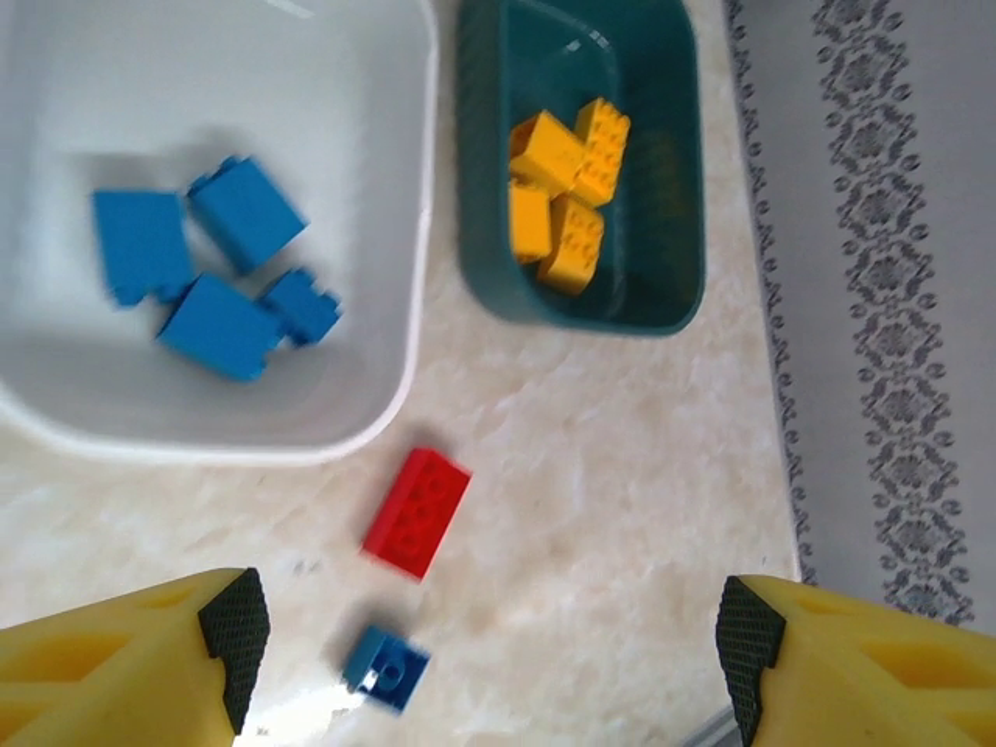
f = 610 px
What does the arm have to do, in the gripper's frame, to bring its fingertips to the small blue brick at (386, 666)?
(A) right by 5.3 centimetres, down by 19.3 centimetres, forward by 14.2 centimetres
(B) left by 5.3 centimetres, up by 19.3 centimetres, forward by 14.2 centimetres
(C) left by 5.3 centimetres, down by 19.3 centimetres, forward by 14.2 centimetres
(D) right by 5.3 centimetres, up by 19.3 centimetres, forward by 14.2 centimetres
C
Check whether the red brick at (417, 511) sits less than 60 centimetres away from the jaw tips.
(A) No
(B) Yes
B
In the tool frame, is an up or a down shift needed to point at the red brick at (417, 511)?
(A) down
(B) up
A
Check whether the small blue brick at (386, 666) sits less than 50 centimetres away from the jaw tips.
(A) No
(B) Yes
B
